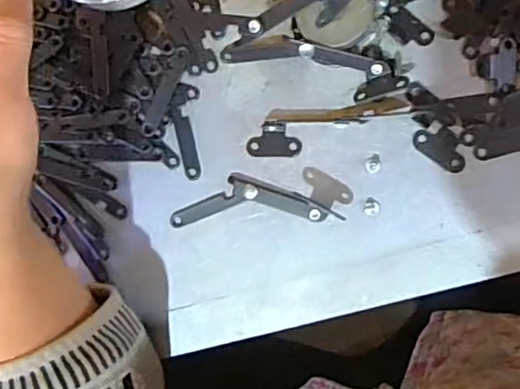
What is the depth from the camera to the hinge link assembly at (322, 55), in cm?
30.2
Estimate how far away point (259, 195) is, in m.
0.309
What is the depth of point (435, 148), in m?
0.294
